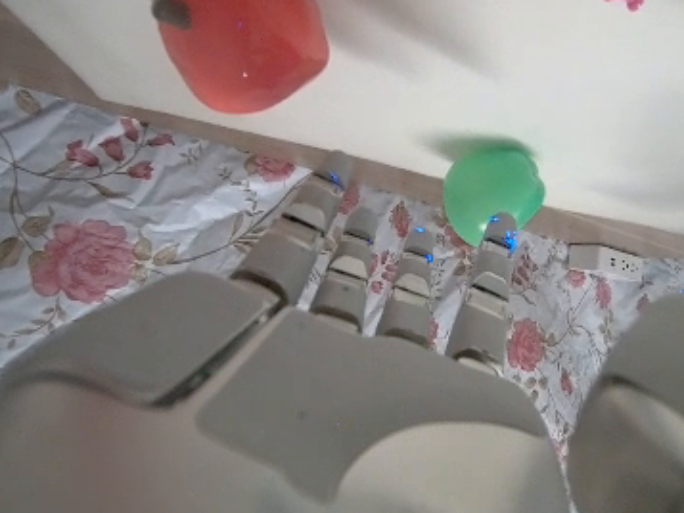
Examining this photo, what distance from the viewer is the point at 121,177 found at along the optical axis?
1.686ft

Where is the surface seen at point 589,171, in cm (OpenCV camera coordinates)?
(19.9, -6.4, 30.9)

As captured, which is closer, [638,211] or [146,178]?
[638,211]

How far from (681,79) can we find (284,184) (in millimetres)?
455

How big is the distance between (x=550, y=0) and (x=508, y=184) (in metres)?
0.150

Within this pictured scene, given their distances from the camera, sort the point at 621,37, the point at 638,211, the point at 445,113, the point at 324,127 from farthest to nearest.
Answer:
the point at 638,211, the point at 324,127, the point at 445,113, the point at 621,37

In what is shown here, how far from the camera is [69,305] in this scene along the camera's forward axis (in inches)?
19.75

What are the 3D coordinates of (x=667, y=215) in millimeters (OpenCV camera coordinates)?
(332, -38, 375)

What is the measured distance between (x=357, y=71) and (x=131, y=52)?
0.465ft

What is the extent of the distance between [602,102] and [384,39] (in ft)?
0.399

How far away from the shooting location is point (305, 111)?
1.056ft

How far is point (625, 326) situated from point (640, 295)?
2.64 inches

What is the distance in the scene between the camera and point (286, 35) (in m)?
0.161

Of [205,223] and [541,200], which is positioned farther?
[205,223]

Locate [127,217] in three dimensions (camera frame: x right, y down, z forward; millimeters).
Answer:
(-215, -40, 515)

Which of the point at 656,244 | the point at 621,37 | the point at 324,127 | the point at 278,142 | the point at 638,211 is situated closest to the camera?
the point at 621,37

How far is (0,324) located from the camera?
485 mm

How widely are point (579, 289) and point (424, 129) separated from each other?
61.8 centimetres

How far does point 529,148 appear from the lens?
0.290 meters

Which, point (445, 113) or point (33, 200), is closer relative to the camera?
point (445, 113)

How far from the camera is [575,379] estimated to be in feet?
2.304

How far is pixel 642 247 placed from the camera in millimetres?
678

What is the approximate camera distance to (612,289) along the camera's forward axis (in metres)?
0.776
